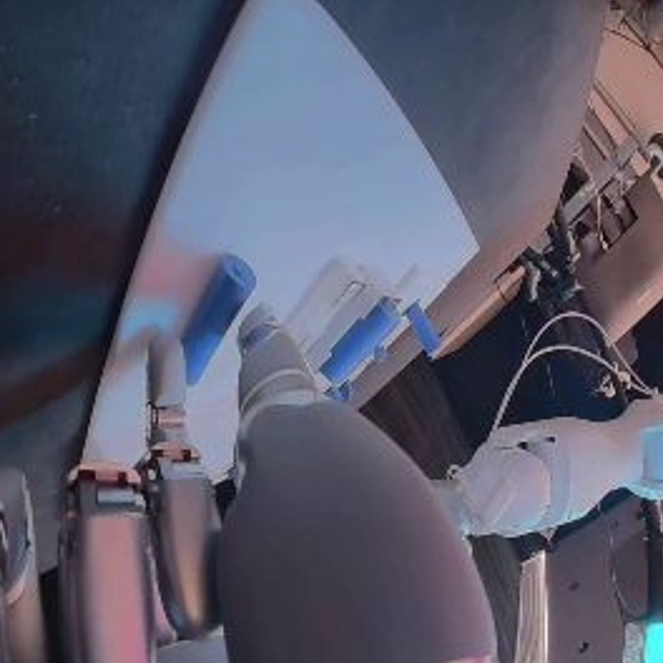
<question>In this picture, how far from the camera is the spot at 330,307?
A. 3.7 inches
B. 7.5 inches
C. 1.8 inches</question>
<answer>B</answer>
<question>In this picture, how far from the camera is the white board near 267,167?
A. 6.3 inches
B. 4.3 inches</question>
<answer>B</answer>
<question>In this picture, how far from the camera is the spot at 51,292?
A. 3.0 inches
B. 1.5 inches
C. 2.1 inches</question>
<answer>A</answer>
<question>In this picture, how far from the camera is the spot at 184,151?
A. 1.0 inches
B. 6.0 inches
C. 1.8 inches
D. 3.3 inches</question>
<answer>D</answer>
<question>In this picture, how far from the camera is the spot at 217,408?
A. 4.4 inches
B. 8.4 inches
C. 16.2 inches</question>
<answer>B</answer>
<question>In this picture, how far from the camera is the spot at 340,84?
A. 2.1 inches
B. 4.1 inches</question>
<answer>B</answer>
